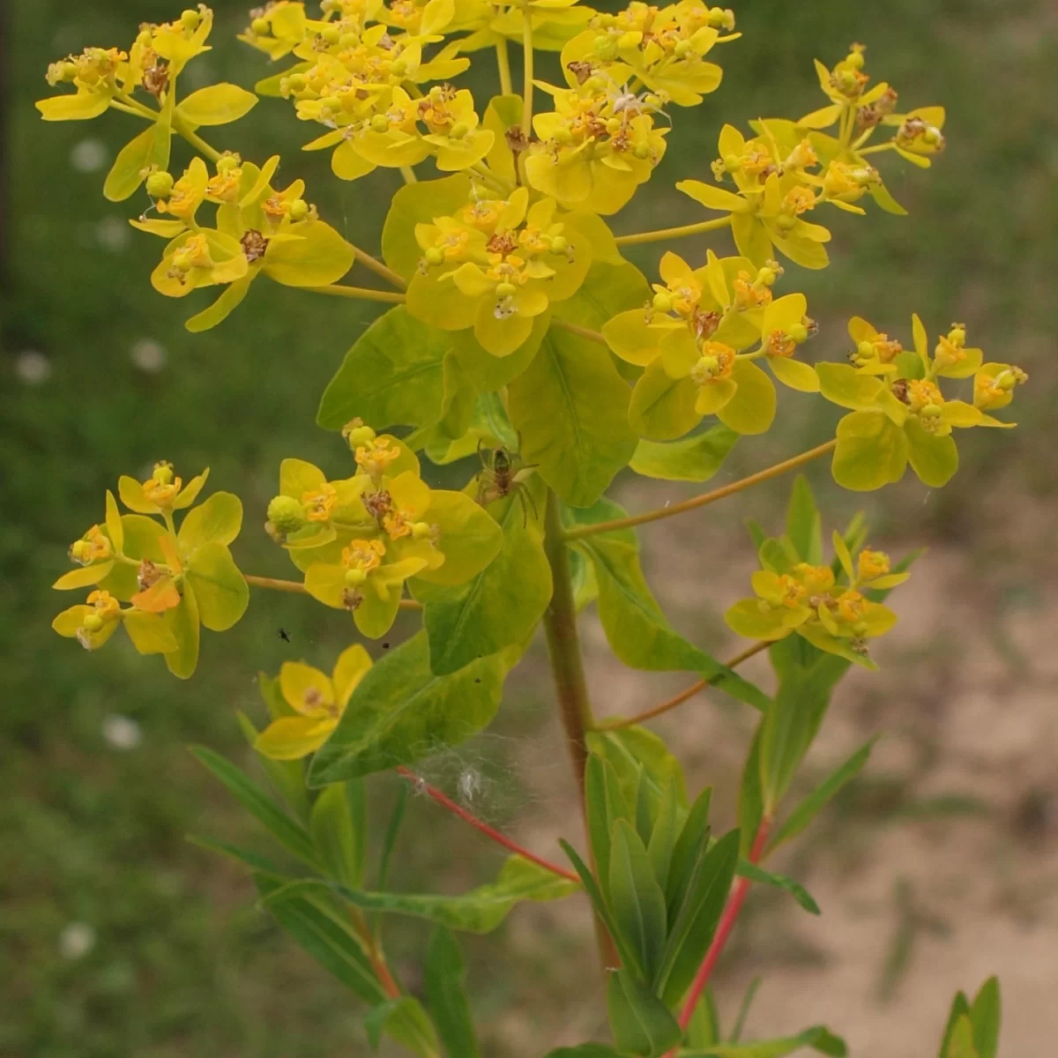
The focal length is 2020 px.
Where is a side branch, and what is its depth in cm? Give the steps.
Pixel: (704, 497)
Edges: (568, 540), (837, 443)
Apparent size = sqrt((837 - 568)^2 + (540 - 443)^2) = 286 px
Real size ≈ 4.3 cm
Distance from the camera = focal length * real size / apparent size = 2020 * 4.3 / 286 = 30.4 cm
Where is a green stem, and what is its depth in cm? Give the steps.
Pixel: (569, 676)
Edges: (548, 490), (607, 968)
Apparent size = sqrt((607 - 548)^2 + (968 - 490)^2) = 482 px
Real size ≈ 7.7 cm
Distance from the camera = focal length * real size / apparent size = 2020 * 7.7 / 482 = 32.3 cm
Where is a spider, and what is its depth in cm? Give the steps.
Pixel: (504, 478)
Edges: (478, 440), (535, 518)
Apparent size = sqrt((535 - 478)^2 + (518 - 440)^2) = 97 px
Real size ≈ 1.4 cm
Distance from the camera = focal length * real size / apparent size = 2020 * 1.4 / 97 = 29.2 cm
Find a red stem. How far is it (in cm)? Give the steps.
Pixel: (723, 930)
Edges: (667, 1057), (769, 820)
Apparent size = sqrt((769 - 667)^2 + (1057 - 820)^2) = 258 px
Real size ≈ 4.7 cm
Distance from the camera = focal length * real size / apparent size = 2020 * 4.7 / 258 = 36.8 cm
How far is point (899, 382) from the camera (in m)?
0.29
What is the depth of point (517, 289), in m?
0.27
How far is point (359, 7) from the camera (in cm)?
29.6
